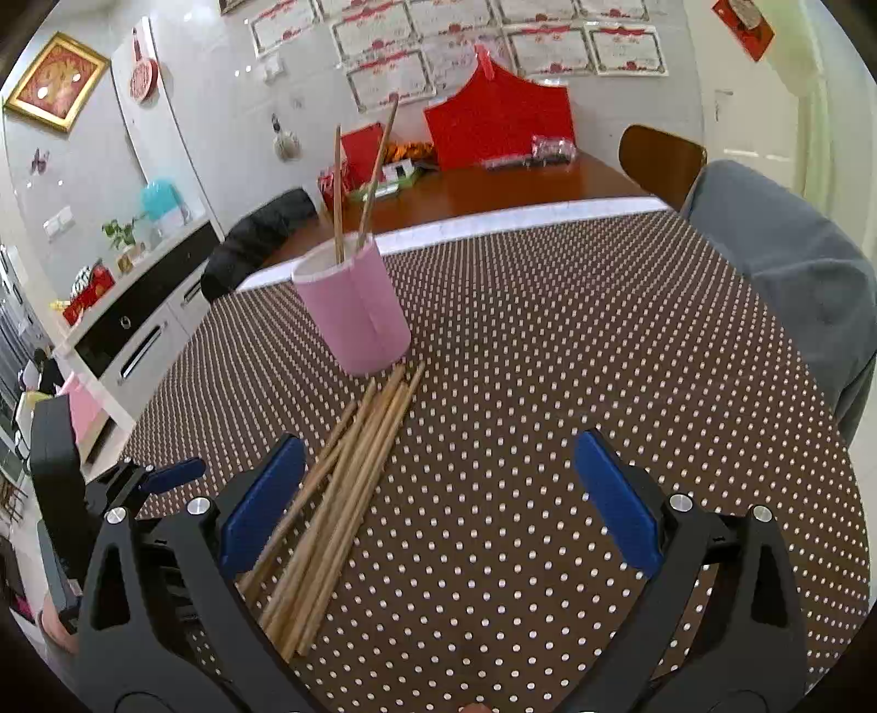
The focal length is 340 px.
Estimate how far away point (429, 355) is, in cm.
31.1
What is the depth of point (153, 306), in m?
0.928
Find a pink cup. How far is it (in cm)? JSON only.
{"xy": [351, 300], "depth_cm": 26.6}
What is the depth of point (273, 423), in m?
0.293
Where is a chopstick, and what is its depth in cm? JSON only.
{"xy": [363, 226], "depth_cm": 28.6}
